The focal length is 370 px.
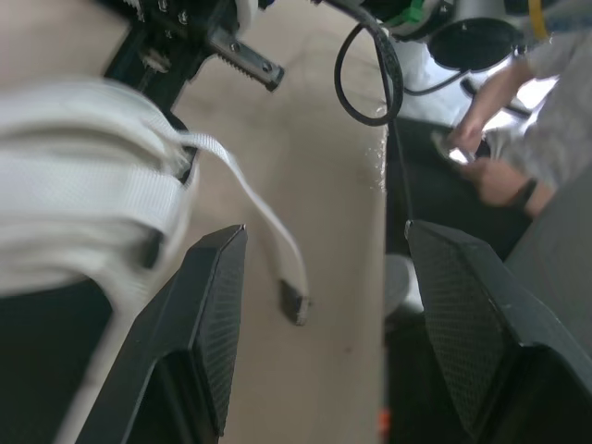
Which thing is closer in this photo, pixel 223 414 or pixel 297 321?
pixel 223 414

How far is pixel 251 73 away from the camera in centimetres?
18.6

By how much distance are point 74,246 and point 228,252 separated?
64 millimetres

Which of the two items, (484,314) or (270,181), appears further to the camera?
(270,181)

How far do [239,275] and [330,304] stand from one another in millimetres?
112

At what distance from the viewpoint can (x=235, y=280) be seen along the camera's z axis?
0.086 metres

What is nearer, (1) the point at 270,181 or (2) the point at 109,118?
(2) the point at 109,118

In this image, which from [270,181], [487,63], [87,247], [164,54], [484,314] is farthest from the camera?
[487,63]

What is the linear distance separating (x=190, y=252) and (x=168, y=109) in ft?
0.398

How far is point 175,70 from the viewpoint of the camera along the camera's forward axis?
7.03 inches

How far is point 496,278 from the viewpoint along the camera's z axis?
66 millimetres

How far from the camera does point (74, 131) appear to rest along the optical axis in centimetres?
12.0

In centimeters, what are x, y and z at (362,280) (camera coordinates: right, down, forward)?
(3.8, 3.5, 21.7)

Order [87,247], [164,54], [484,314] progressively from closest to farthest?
1. [484,314]
2. [87,247]
3. [164,54]

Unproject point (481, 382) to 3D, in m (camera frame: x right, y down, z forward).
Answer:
(0.033, 0.029, 0.065)

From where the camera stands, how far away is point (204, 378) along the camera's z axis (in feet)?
0.201

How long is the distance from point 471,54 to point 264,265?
0.251 m

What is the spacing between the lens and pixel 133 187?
0.398 feet

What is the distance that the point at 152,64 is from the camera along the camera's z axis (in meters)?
0.176

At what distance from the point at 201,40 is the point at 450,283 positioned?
0.160 m

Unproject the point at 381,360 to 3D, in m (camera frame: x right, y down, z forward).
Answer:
(0.043, 0.071, 0.187)

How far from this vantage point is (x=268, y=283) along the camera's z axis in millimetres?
190
